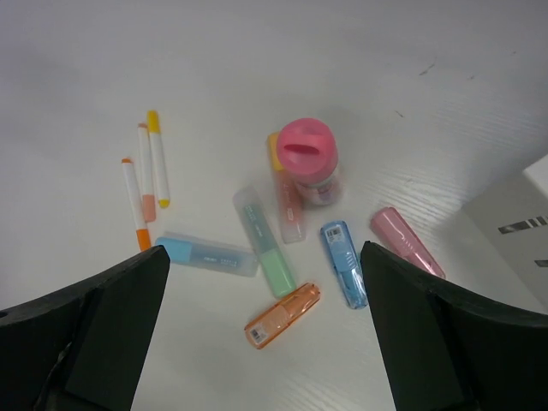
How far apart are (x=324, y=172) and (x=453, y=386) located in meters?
0.172

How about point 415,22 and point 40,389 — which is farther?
point 415,22

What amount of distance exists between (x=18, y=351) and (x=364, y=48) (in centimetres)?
38.8

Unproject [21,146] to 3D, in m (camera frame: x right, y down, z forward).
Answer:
(-0.347, -0.084, 0.457)

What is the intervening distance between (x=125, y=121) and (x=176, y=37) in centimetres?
12.5

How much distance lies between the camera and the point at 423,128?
333 mm

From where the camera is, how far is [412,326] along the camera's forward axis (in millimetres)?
95

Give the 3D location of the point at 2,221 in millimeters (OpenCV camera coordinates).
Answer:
(-361, 18, 442)

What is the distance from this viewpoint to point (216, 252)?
1.161 feet

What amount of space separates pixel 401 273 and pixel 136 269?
87 millimetres

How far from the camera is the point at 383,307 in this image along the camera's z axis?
121 mm

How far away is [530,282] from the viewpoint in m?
0.279

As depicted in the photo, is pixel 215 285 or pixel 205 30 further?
pixel 205 30

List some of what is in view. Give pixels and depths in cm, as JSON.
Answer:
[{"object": "stubby pink-capped cylinder", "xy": [306, 158], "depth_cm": 22.7}]

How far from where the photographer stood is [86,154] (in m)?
0.428

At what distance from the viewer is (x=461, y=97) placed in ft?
1.082

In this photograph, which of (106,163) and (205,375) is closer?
(205,375)

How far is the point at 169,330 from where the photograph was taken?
361 millimetres
